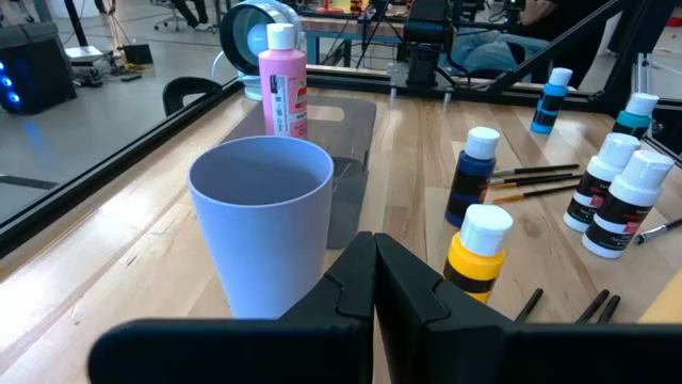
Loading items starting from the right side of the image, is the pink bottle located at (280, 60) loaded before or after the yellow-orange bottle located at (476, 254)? after
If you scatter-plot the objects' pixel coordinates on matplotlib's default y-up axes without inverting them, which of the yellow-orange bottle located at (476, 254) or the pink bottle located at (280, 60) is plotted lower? the pink bottle
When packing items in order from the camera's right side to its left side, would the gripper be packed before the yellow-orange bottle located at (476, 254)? no
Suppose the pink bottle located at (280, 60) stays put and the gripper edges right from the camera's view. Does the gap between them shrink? no
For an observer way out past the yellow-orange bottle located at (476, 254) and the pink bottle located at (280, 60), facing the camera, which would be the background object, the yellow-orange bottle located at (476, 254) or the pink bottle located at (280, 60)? the yellow-orange bottle
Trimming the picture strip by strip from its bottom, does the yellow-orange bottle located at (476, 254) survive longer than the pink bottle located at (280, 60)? no
